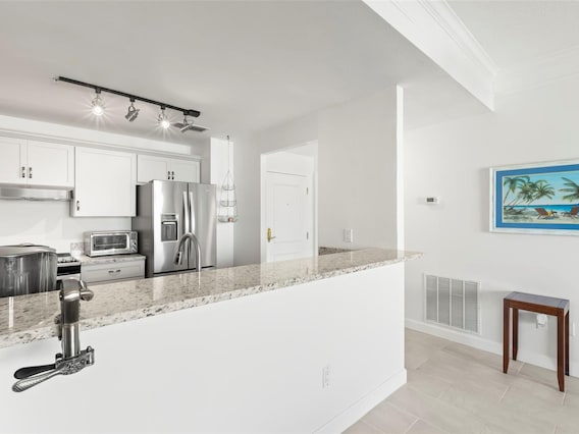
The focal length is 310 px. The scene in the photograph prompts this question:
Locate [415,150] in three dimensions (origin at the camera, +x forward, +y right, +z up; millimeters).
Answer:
(3638, 1443, 769)

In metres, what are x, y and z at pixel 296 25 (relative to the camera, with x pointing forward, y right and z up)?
(1.71, 0.03, 1.05)

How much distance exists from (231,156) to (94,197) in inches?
70.2

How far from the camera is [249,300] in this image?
1.41 m

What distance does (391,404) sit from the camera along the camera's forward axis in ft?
7.24

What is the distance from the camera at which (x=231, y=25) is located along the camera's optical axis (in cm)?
170

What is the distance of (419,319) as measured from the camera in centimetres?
363

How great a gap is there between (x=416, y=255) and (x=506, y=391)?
4.30 ft

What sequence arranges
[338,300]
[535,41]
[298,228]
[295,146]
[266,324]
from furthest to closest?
1. [298,228]
2. [295,146]
3. [535,41]
4. [338,300]
5. [266,324]

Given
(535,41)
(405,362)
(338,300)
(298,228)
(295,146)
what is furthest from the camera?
(298,228)

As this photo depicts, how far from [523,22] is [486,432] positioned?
268 centimetres

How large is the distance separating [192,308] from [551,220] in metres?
3.05

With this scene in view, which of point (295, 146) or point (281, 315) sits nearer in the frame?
point (281, 315)

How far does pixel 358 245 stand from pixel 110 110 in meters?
2.70

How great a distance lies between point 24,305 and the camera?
0.88 m

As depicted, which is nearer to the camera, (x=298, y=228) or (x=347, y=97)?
(x=347, y=97)

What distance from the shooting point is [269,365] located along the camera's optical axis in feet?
4.93

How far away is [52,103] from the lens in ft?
9.15

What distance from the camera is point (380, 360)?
7.40 feet

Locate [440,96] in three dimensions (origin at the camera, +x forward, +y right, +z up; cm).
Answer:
(266, 127, 101)

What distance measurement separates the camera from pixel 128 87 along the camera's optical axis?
243 cm

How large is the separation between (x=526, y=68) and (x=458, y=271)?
196cm

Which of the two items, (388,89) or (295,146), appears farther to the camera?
(295,146)
